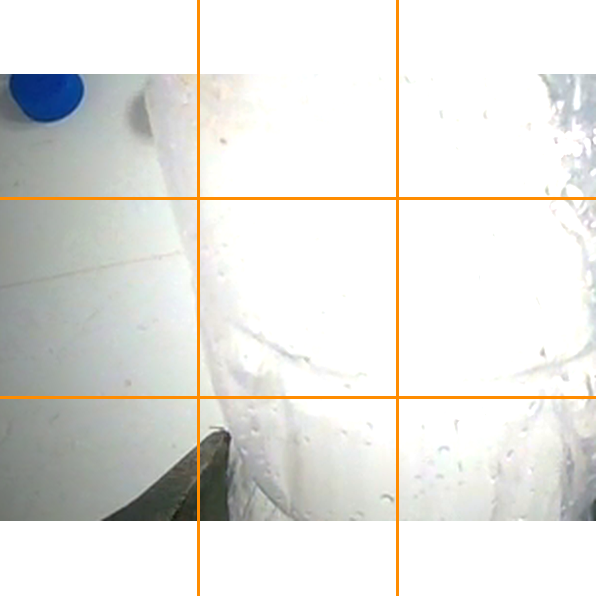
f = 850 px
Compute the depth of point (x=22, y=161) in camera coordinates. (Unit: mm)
about 407 mm
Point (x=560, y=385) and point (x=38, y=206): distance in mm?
about 343 mm
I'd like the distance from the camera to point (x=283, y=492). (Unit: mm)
about 95 mm
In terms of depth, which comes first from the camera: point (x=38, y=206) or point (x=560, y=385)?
point (x=560, y=385)
